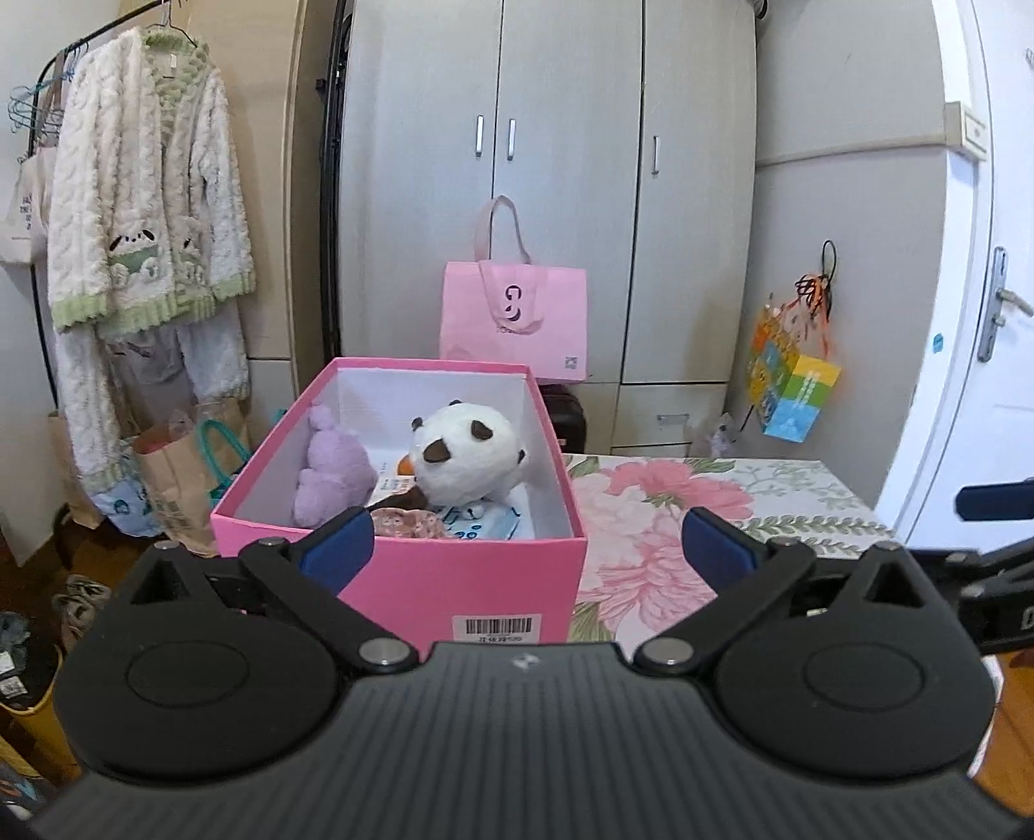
For the pink box at (x=428, y=590) to reach the panda toy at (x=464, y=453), which vertical direction in the image does it need to move?
Answer: up
Is the panda toy broader than 20 cm? Return a boolean.
Answer: False
Depth from the camera, the purple plush as reference: is the pink box at (x=428, y=590) farther or closer?
Answer: closer
How far should the panda toy at (x=464, y=453) move left/right, up/down and forward/back, in the camera's frame, to reach where the purple plush at (x=339, y=479) is? In centimeters, please. Positive means right and down and forward.
Answer: [-11.0, +2.8, +3.6]
